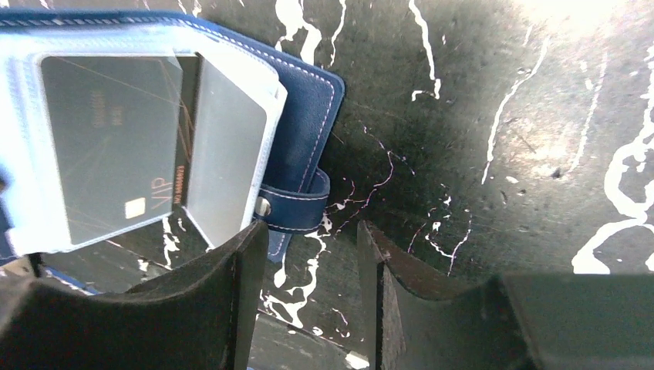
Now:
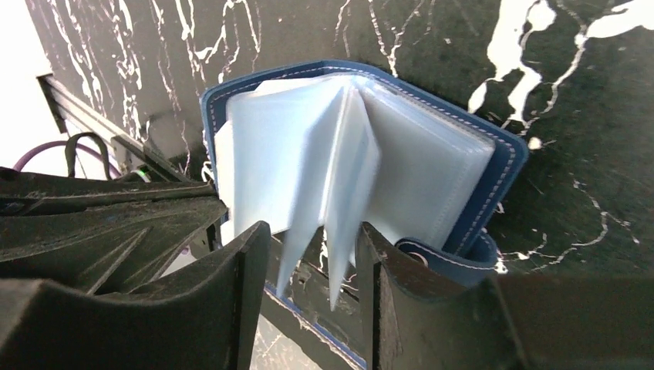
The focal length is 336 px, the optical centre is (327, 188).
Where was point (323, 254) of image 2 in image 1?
[169, 249]
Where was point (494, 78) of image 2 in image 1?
[286, 37]
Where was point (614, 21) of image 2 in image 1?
out of view
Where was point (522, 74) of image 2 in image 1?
[306, 32]
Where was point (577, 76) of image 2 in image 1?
[346, 31]
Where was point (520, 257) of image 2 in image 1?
[339, 207]
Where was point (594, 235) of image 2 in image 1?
[386, 174]
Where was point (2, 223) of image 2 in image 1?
out of view
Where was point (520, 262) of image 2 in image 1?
[340, 212]
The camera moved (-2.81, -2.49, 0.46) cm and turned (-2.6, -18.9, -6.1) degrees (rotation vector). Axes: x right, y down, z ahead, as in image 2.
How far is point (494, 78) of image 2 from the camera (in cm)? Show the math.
Same point in image 1: (286, 37)
Lens distortion: small
Without the rotation = (286, 37) rotated by (2.6, 18.9, 6.1) degrees = (416, 17)
Shift in x = 416 - 494 = -78 px
Pixels from centre = 416 - 327 = 89 px
Depth = (focal length * move right - pixels from centre * move ahead) / shift = (336 * (-2.81) - 89 * 0.46) / (-78) = (-944.16 - 40.94) / (-78) = -985.1 / (-78) = 12.6 cm
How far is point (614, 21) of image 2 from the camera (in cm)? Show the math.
Same point in image 1: out of view, so can't triangulate
Depth ~ 9.8 cm
